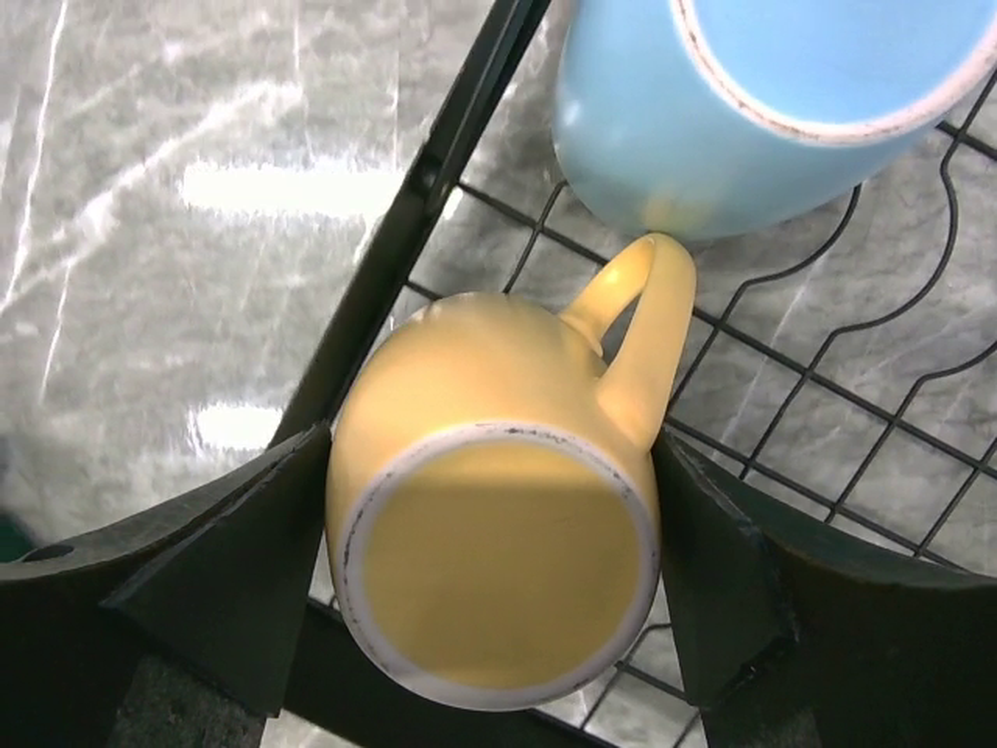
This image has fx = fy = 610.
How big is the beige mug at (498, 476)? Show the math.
Real span ≈ 8.9 cm
Opposite edges: (469, 708), (521, 300)
Span in the image = sqrt((521 - 469)^2 + (708 - 300)^2) = 411 px
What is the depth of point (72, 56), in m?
0.222
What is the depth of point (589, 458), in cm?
10.4
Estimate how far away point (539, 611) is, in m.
0.109
